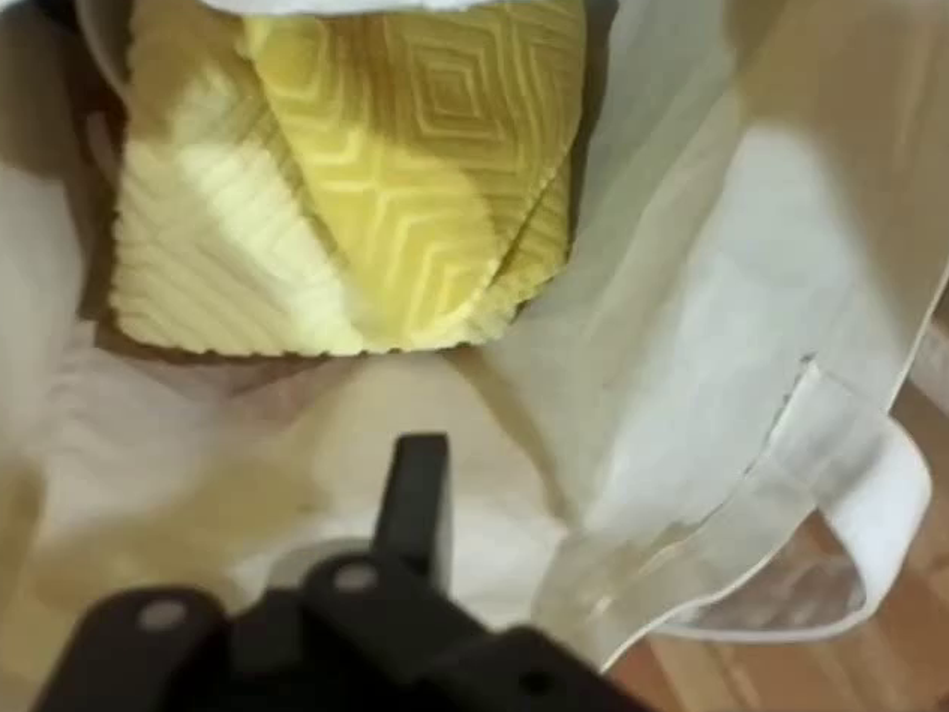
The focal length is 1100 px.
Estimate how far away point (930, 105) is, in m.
0.264
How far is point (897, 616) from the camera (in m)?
1.419
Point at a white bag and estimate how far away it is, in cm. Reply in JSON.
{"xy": [8, 471], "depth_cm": 34.5}
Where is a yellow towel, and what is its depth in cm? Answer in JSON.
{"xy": [347, 141], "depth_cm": 37.7}
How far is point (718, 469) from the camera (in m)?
0.335
